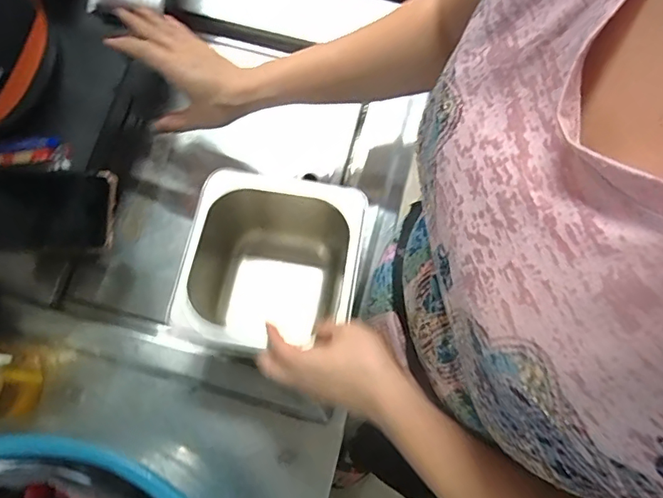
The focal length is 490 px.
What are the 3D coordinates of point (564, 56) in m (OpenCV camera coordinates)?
(0.106, -0.087, 0.234)

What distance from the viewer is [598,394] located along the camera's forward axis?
183 mm

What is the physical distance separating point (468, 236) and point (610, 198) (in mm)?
63

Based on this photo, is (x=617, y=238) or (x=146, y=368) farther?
(x=146, y=368)

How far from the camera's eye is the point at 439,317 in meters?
0.331

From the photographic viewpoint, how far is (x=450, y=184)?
261 millimetres

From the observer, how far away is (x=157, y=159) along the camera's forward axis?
1.940ft

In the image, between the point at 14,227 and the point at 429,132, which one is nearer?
the point at 429,132

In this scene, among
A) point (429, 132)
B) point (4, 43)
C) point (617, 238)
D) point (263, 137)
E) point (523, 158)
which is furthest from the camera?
point (263, 137)

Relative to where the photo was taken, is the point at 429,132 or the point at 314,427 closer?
the point at 429,132

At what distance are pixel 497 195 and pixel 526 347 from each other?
0.073m

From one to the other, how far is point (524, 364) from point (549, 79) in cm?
13.3

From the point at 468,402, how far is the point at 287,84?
0.330 metres

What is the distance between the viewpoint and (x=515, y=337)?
0.216m

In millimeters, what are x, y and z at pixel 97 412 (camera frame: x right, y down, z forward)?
(-243, 170, 487)

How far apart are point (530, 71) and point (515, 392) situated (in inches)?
5.97

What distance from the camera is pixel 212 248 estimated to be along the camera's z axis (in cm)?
52.9

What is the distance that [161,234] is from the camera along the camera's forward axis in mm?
557

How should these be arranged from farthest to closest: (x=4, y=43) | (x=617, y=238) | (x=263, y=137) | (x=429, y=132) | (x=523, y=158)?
(x=263, y=137)
(x=4, y=43)
(x=429, y=132)
(x=523, y=158)
(x=617, y=238)

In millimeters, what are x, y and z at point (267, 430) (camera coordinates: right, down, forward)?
(-67, 190, 498)

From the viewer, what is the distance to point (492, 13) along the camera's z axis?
0.853ft

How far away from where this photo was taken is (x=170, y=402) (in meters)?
0.493

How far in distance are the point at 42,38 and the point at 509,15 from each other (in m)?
0.439
